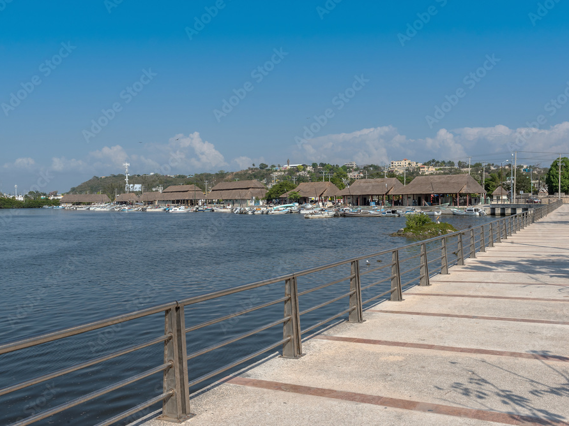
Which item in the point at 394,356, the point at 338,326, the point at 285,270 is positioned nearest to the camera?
the point at 394,356

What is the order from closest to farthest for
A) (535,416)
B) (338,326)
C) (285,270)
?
(535,416) → (338,326) → (285,270)

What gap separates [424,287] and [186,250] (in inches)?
1124

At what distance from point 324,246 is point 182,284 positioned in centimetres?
2049

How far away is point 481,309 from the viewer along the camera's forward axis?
31.7ft

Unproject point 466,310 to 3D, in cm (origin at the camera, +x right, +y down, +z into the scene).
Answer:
(360, 194, 954)

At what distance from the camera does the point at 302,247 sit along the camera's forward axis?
40772 mm

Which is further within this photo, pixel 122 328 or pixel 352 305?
pixel 122 328

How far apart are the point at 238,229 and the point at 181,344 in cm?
6270

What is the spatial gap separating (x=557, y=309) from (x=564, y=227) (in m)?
26.8

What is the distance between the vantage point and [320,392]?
5.30m

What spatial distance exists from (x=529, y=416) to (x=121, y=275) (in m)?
24.0

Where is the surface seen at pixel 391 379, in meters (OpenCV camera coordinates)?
(1.26, 1.96, 5.68)

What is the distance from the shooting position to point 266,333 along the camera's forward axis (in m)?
13.4

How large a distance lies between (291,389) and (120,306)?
13824mm

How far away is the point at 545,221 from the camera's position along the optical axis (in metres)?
39.9

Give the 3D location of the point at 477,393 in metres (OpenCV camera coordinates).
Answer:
(2.08, 1.94, 5.18)

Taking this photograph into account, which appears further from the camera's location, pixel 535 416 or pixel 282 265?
pixel 282 265

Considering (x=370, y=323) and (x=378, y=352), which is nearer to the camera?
(x=378, y=352)

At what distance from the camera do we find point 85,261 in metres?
32.8

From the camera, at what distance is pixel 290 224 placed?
77.7m

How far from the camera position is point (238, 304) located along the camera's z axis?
55.4ft

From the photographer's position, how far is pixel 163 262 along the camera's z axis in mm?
31625
